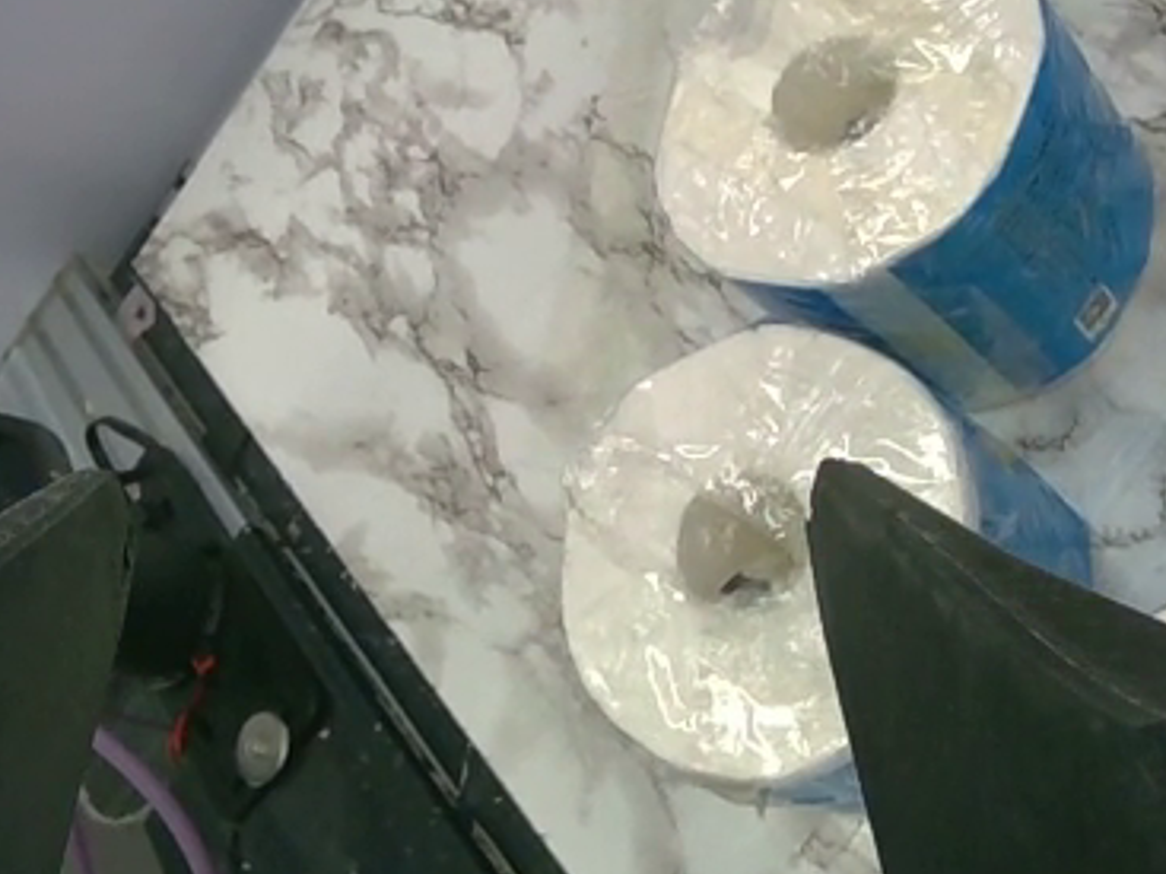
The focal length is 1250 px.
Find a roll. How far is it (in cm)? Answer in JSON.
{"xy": [897, 150], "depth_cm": 30.5}
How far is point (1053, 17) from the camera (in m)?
0.303
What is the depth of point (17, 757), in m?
0.115
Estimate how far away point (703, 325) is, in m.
0.453
